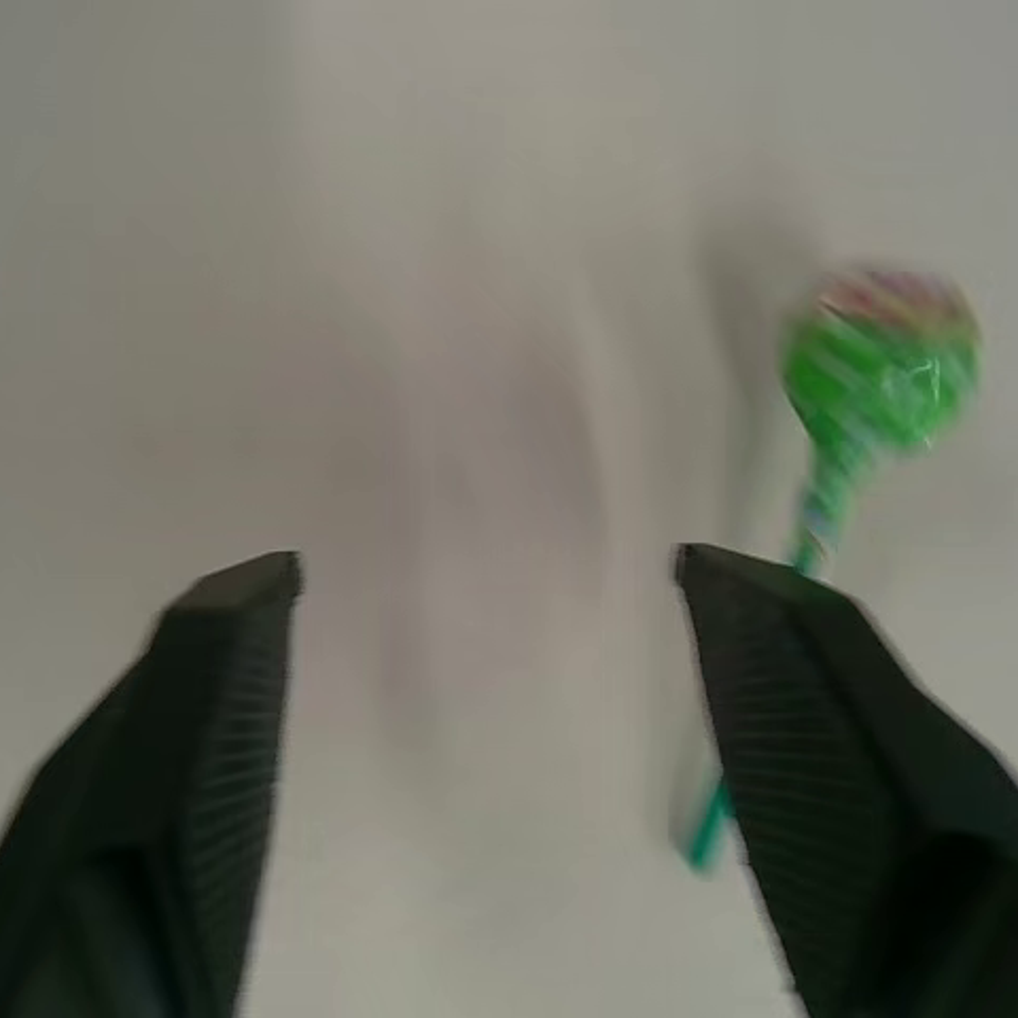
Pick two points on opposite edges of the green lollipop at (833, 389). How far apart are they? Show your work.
Real span ≈ 2.1 cm
Opposite edges: (787, 348), (904, 452)
Apparent span = sqrt((904 - 787)^2 + (452 - 348)^2) = 157 px
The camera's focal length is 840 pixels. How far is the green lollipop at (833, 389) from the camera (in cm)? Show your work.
Distance = focal length * real span / apparent span = 840 * 2.1 / 157 = 11.2 cm
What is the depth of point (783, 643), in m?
0.07
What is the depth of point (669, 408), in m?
0.12
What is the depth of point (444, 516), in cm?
11.8
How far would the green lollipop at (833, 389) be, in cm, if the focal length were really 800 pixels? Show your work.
Distance = focal length * real span / apparent span = 800 * 2.1 / 157 = 10.7 cm
